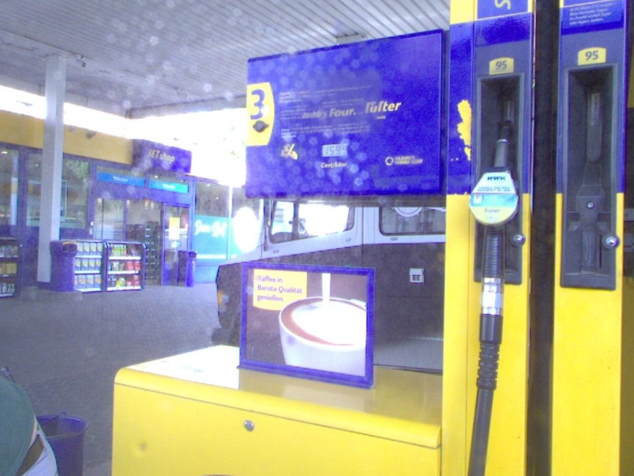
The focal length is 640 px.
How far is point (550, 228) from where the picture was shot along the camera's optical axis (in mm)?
1280

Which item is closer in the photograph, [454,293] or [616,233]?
[616,233]

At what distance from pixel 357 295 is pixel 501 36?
15.1 ft

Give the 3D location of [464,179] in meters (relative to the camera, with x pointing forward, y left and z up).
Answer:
(1.24, -0.28, 0.11)

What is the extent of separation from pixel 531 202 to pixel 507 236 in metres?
0.14

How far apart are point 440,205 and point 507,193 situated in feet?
0.41

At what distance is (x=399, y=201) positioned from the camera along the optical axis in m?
1.51

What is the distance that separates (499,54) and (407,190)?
395 millimetres

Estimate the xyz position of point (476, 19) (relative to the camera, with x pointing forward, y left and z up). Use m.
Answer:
(1.21, -0.30, 0.39)

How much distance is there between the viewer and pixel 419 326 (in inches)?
216

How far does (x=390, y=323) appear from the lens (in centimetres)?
559

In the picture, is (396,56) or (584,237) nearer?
(584,237)

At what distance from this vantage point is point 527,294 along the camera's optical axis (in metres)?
5.10

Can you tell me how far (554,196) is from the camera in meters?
1.31

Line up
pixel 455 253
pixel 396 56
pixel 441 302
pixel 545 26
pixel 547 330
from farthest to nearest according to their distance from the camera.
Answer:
pixel 441 302, pixel 547 330, pixel 455 253, pixel 396 56, pixel 545 26

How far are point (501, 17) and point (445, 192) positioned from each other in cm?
32

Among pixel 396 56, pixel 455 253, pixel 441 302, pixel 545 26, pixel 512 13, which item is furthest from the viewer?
pixel 441 302

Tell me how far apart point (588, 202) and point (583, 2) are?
0.41 m

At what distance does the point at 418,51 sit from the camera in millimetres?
1275

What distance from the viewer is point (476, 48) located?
121 centimetres

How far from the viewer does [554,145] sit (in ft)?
3.87

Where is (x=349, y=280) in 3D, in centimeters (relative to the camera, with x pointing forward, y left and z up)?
(571, -30, -36)

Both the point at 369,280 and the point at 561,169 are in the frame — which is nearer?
the point at 561,169
